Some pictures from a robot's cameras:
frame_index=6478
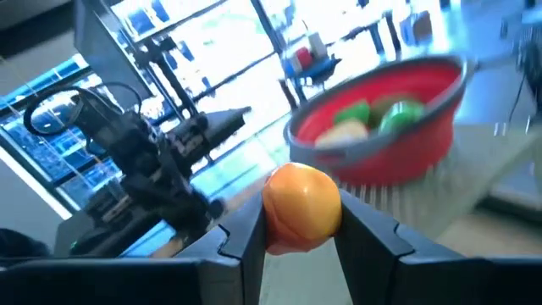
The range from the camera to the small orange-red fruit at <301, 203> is 0.09 m.
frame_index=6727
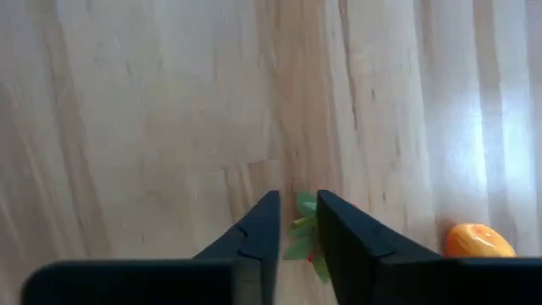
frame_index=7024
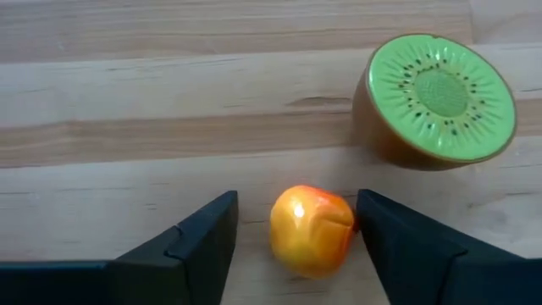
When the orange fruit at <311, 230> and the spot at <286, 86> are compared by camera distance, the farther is the spot at <286, 86>.
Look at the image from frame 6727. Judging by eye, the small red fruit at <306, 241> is 0.13 m from the camera.
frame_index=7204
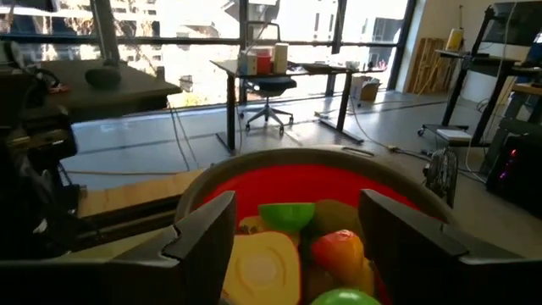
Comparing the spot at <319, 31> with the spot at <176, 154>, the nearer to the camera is the spot at <176, 154>.
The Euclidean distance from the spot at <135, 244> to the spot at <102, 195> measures 0.37 m.
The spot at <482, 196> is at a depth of 2.15 m.
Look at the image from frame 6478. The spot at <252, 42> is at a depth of 3.53 m.
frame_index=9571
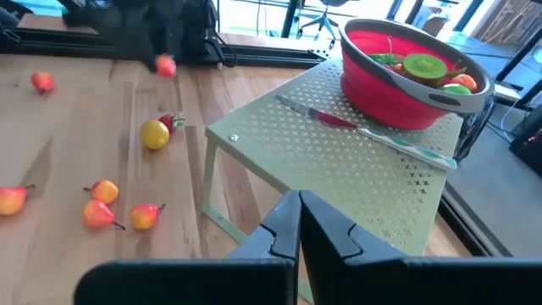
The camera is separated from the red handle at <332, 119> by 0.34 m.
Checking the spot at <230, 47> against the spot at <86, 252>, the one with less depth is the spot at <86, 252>.
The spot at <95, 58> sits 0.57 m from the camera.
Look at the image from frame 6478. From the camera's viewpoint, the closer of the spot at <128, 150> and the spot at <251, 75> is the spot at <128, 150>.
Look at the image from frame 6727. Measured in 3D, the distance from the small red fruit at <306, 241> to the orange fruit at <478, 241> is 0.10 m.
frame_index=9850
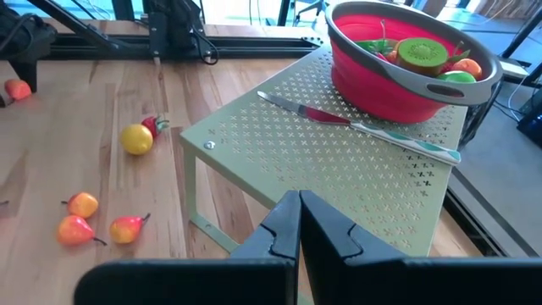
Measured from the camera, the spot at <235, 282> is 0.03 m away.
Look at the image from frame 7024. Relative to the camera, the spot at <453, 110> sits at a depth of 0.09 m.
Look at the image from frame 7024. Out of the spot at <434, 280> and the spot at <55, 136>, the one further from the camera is the spot at <55, 136>.
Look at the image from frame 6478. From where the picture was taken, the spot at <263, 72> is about 3.66 m away.
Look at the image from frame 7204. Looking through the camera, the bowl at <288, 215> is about 0.22 m away.
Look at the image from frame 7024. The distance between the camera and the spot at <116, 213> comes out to 0.11 m.
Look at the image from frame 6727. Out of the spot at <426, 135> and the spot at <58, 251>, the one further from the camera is the spot at <426, 135>.
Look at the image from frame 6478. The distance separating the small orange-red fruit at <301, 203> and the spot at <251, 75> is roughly 3.70 m.
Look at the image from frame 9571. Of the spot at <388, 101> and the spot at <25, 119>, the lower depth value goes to the spot at <388, 101>.
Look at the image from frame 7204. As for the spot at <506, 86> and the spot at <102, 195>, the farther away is the spot at <506, 86>.
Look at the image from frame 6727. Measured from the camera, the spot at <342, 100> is 0.14 m away.
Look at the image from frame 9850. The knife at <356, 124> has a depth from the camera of 0.30 m.
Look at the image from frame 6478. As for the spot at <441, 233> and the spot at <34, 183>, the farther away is the spot at <34, 183>.
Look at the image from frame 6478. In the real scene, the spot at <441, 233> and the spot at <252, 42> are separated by 3.66 m, point to point.
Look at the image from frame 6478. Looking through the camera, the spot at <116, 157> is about 0.36 m away.
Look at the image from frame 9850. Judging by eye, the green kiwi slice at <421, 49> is 0.29 m from the camera.
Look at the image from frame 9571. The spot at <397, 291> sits 0.04 m from the camera.
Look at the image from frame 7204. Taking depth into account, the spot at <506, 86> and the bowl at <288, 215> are 3.29 m apart.
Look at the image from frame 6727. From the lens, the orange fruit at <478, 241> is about 0.15 m away.
